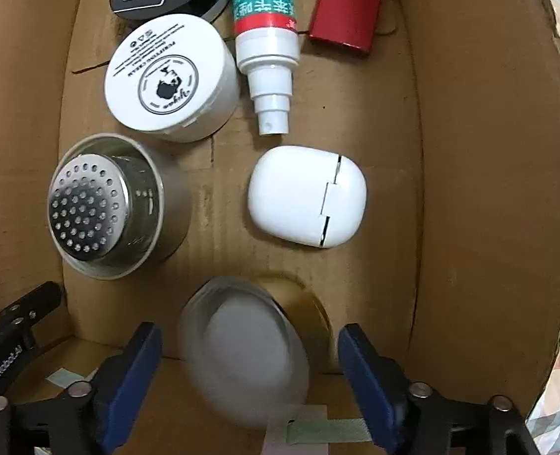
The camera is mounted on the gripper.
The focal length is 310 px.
3D distance between the open cardboard box at pixel (474,189) and point (38,53) = 27 cm
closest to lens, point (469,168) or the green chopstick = No green chopstick in view
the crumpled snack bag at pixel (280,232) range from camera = No crumpled snack bag visible
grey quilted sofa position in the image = Not in view
